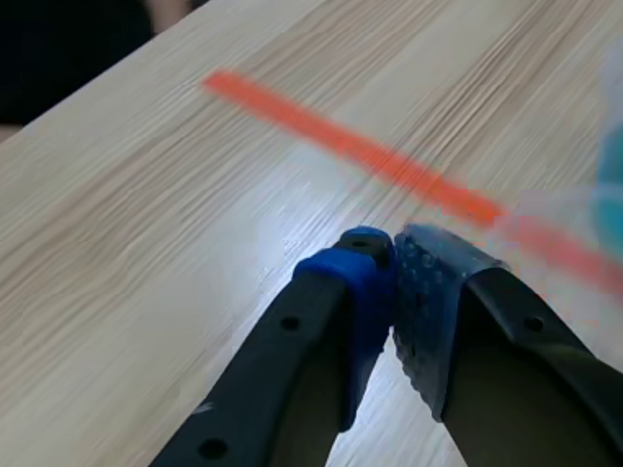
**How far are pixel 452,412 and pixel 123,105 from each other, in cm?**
37.4 cm

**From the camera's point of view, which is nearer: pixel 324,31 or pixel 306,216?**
pixel 306,216

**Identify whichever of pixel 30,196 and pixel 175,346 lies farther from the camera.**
pixel 30,196

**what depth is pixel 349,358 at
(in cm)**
9.5 cm

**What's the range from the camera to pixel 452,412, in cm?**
9.4 cm

